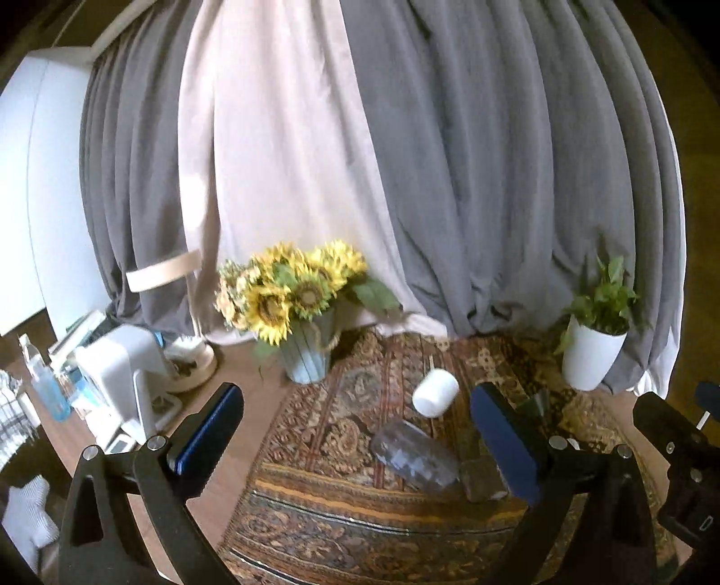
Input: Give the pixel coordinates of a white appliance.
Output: (122, 383)
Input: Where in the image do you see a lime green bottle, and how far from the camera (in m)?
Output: This photo doesn't show any lime green bottle.
